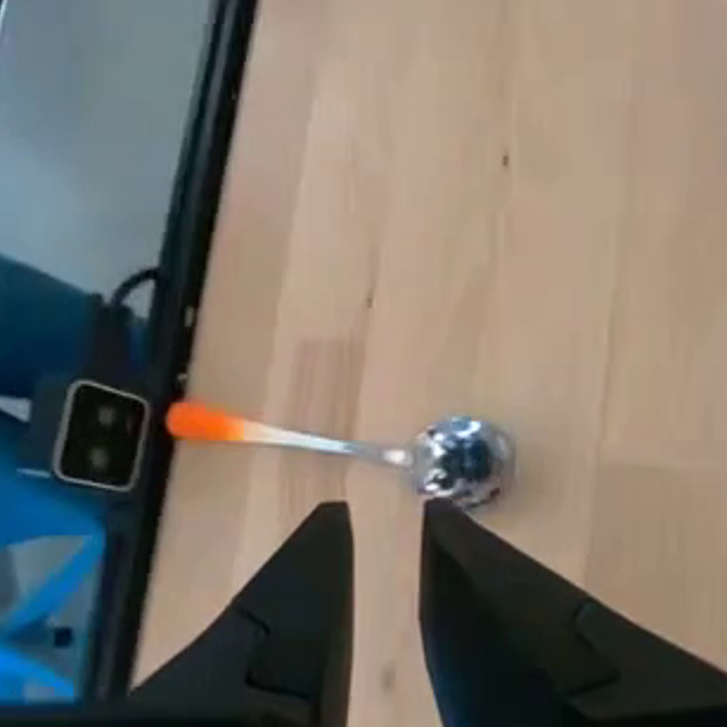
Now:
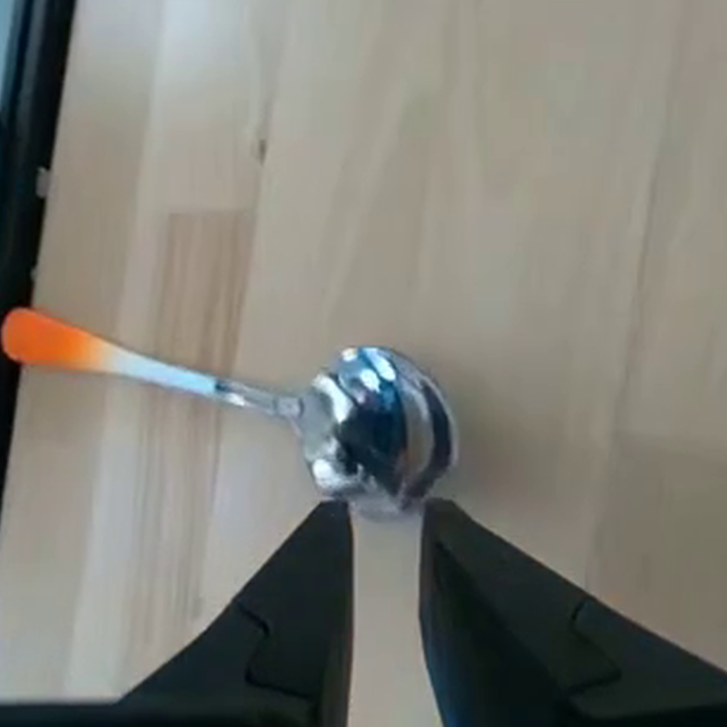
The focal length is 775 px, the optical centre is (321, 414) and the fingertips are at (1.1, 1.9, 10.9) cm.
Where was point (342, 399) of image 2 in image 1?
[437, 449]
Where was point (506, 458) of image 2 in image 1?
[536, 481]
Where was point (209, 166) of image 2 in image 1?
[333, 310]
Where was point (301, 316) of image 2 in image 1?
[404, 400]
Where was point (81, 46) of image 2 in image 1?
[226, 223]
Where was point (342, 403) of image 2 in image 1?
[437, 452]
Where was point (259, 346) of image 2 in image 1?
[373, 421]
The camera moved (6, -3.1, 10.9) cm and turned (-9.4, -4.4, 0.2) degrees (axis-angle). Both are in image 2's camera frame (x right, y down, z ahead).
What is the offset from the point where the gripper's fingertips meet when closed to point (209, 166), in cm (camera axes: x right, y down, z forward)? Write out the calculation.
In image 1: (333, 310)
Lens distortion: small
Without the rotation = (333, 310) rotated by (9.4, 4.4, -0.2) degrees = (394, 175)
Parallax in x = 394 - 209 = 185 px
Pixels from centre = 394 - 321 = 73 px
Depth = (focal length * move right - pixels from centre * move ahead) / parallax = (775 * 6 - 73 * 10.9) / 185 = (4650 - 795.7) / 185 = 3854.3 / 185 = 20.8 cm
Right of the camera = (x - centre x) * depth / focal length = (209 - 321) * 20.8 / 775 = -3.0 cm
Down from the camera = (y - centre y) * depth / focal length = (166 - 414) * 20.8 / 775 = -6.7 cm
From the fingertips = (right, down, depth) - fingertips = (-3.0, -6.7, 20.8) - (1.1, 1.9, 10.9) = (-4.1, -8.6, 9.9) cm
Would the fingertips close on that exact spot? no
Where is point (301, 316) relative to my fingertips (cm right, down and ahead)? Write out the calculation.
In image 1: (404, 400)
Lens distortion: small
Without the rotation = (404, 400) rotated by (9.4, 4.4, -0.2) degrees = (467, 270)
Parallax in x = 467 - 301 = 166 px
Pixels from centre = 467 - 321 = 146 px
Depth = (focal length * move right - pixels from centre * move ahead) / parallax = (775 * 6 - 146 * 10.9) / 166 = (4650 - 1591.4) / 166 = 3058.6 / 166 = 18.4 cm
Right of the camera = (x - centre x) * depth / focal length = (301 - 321) * 18.4 / 775 = -0.5 cm
Down from the camera = (y - centre y) * depth / focal length = (316 - 414) * 18.4 / 775 = -2.3 cm
From the fingertips = (right, down, depth) - fingertips = (-0.5, -2.3, 18.4) - (1.1, 1.9, 10.9) = (-1.6, -4.2, 7.5) cm
Would the fingertips close on that exact spot? no
